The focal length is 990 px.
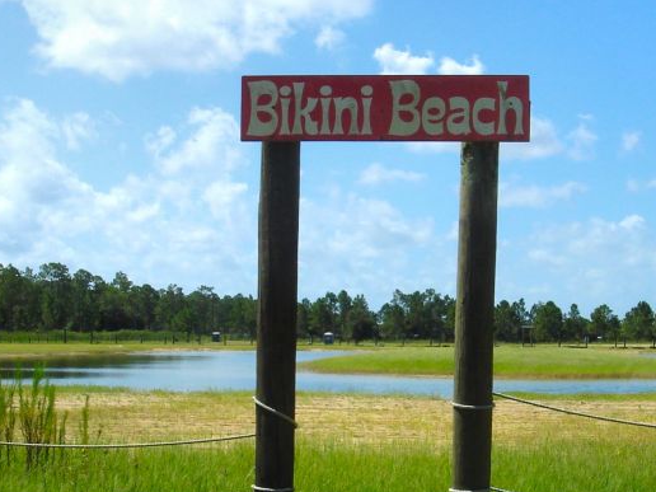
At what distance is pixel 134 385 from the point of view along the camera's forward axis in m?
33.7

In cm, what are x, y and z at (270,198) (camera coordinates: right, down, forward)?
(-39, -32, 680)

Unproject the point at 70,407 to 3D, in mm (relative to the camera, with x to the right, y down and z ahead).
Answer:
(-5791, 3642, 22399)

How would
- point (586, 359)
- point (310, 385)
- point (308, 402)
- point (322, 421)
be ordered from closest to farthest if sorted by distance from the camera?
point (322, 421)
point (308, 402)
point (310, 385)
point (586, 359)

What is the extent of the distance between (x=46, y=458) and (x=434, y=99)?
5098mm

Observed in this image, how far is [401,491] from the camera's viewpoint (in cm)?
823

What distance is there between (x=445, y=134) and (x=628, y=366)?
5744cm

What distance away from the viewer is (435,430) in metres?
18.3

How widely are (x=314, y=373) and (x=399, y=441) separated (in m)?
38.5

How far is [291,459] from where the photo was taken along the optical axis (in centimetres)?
665

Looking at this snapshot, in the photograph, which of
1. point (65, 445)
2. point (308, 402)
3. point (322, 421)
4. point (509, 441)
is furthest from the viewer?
point (308, 402)

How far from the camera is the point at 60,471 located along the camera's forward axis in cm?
867

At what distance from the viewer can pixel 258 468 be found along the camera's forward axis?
6655 millimetres

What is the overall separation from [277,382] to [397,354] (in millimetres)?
70331

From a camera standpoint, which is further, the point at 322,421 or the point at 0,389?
the point at 322,421

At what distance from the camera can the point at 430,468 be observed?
9.50 m

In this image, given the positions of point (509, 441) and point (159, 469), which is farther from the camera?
point (509, 441)

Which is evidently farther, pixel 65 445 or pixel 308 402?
pixel 308 402

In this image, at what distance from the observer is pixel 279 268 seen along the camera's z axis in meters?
6.76

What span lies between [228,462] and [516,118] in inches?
201

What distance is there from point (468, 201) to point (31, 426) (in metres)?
5.39

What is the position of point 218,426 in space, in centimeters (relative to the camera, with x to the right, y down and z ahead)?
(-200, 329, 1805)

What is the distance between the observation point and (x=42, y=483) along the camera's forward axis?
8.10m
